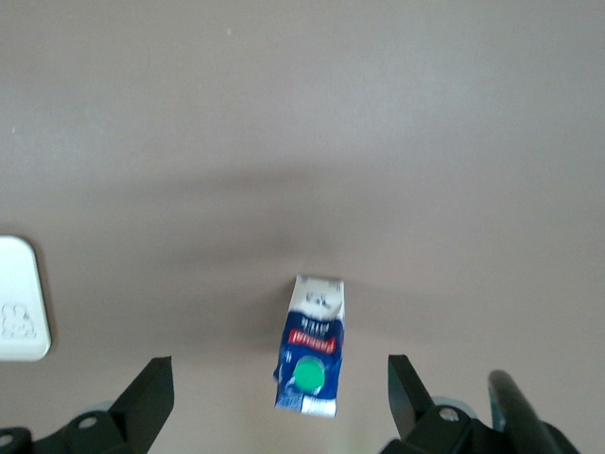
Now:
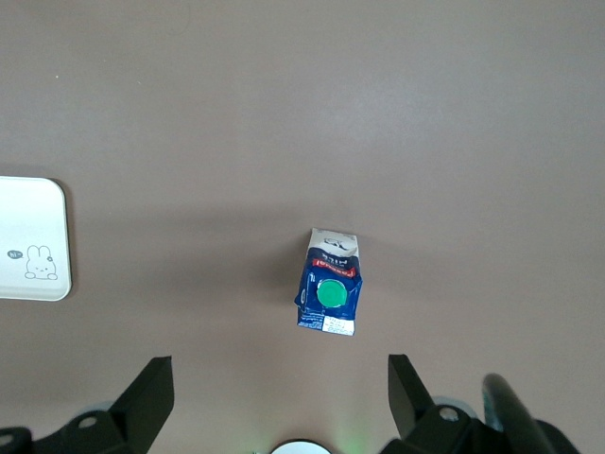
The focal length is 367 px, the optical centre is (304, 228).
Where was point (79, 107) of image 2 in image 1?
[41, 161]
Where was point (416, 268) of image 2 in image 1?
[408, 311]
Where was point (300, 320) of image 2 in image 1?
[278, 399]
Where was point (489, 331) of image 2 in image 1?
[488, 372]
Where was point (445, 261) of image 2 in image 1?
[439, 303]
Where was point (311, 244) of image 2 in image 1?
[292, 303]
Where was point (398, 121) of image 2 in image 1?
[381, 160]
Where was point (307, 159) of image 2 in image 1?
[286, 204]
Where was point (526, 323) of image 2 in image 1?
[527, 363]
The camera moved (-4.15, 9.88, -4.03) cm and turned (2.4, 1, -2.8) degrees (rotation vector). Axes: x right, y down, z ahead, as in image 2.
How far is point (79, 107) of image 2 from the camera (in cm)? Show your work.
In image 1: (41, 161)
Lens distortion: small
Corrected for the turn = (41, 161) rotated by (-2.4, -1, 2.8) degrees = (36, 163)
Disparity in y = 163 - 107 = 56 px
Pixels from centre = 163 - 228 = -65 px
Depth = (focal length · move down - pixels from centre · move ahead) / disparity = (367 · 9.88 - (-65) · (-4.03)) / 56 = (3625.96 - 261.95) / 56 = 3364.01 / 56 = 60.1 cm
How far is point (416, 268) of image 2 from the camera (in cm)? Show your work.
In image 1: (408, 311)
Lens distortion: small
Corrected for the turn = (408, 311) rotated by (-2.4, -1, 2.8) degrees = (398, 332)
Disparity in y = 332 - 268 = 64 px
Pixels from centre = 332 - 228 = 104 px
Depth = (focal length · move down - pixels from centre · move ahead) / disparity = (367 · 9.88 - 104 · (-4.03)) / 64 = (3625.96 - (-419.12)) / 64 = 4045.08 / 64 = 63.2 cm
